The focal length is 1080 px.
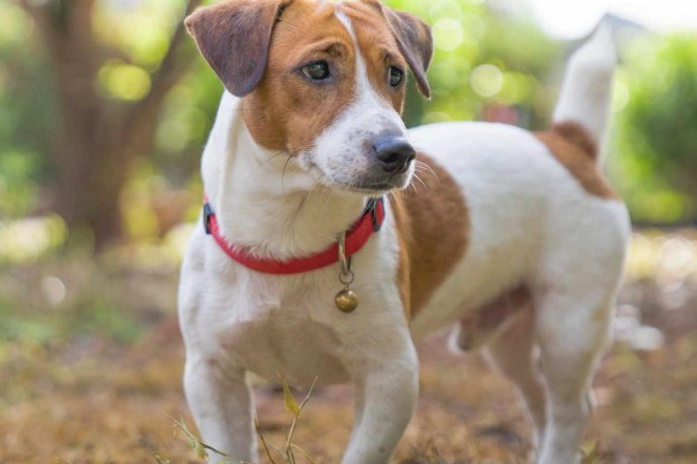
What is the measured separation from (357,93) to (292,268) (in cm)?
47

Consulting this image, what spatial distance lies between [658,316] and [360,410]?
4.60 metres

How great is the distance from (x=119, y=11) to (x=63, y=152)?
17.1 ft

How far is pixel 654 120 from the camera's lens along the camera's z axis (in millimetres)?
13845

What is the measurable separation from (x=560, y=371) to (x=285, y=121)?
1.36 m

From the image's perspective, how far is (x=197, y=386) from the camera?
111 inches

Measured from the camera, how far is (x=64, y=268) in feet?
25.0

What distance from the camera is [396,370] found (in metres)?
2.71

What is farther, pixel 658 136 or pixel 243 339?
pixel 658 136

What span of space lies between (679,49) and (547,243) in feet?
38.4

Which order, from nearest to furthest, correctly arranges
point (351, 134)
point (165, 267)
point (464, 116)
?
point (351, 134) < point (165, 267) < point (464, 116)

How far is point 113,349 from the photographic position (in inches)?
226

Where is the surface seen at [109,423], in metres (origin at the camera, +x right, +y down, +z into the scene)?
(-0.86, 0.69, 3.91)

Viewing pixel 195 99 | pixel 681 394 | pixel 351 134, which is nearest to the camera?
pixel 351 134

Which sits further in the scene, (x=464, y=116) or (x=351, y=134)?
(x=464, y=116)

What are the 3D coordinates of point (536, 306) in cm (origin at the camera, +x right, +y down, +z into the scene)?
(61, 24, 347)

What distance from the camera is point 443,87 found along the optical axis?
10.5m

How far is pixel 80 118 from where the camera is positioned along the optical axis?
29.1 ft

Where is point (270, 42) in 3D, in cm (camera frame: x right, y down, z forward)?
(-19, -47, 267)

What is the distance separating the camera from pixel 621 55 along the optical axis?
645 inches

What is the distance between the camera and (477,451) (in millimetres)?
3524

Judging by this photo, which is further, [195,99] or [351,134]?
[195,99]

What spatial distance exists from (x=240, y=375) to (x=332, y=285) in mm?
399
